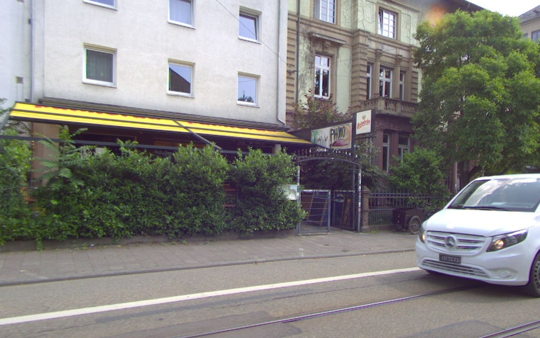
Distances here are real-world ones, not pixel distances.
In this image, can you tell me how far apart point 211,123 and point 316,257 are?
878cm

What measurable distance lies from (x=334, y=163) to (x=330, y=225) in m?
2.30

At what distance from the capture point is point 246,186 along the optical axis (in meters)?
11.2

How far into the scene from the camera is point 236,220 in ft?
36.6

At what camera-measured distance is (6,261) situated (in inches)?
289

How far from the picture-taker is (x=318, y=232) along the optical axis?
490 inches

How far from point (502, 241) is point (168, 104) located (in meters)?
13.4

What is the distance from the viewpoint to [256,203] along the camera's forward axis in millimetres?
11280

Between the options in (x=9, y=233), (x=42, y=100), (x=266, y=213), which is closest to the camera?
(x=9, y=233)

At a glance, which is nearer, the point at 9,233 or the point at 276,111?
the point at 9,233

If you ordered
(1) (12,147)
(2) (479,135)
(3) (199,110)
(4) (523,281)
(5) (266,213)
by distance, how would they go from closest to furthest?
(4) (523,281) < (1) (12,147) < (5) (266,213) < (2) (479,135) < (3) (199,110)

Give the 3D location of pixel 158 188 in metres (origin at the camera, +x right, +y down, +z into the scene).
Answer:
(-2.94, 0.49, 10.12)

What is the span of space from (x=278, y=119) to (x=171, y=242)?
33.9 ft

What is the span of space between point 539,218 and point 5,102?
608 inches

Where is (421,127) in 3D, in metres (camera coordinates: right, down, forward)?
(6.93, -1.82, 17.58)

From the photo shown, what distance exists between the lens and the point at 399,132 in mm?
20985

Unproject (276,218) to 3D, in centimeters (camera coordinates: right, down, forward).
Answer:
(20, 144, 1160)

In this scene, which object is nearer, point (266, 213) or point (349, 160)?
point (266, 213)

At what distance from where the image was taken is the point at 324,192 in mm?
14598

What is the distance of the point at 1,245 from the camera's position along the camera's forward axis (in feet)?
27.4

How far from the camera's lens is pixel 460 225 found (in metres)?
6.62

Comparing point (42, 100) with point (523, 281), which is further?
point (42, 100)

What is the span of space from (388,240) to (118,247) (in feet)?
25.5
